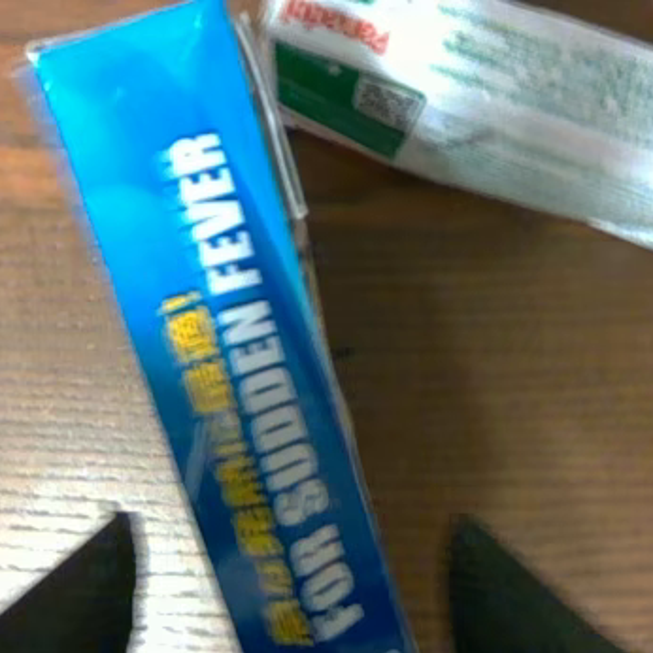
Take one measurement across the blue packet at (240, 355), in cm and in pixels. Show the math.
Real size ≈ 2.3 cm
Edges: (151, 390), (318, 326)
Size in pixels = √((318 − 151)² + (390 − 326)²) = 179 px
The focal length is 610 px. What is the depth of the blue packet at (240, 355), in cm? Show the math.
Depth = focal length × real size / size in pixels = 610 × 2.3 / 179 = 7.8 cm
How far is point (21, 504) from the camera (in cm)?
17.5
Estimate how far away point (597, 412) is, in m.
0.175
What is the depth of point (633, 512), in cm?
17.4
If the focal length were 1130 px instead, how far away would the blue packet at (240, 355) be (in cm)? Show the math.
Depth = focal length × real size / size in pixels = 1130 × 2.3 / 179 = 14.5 cm
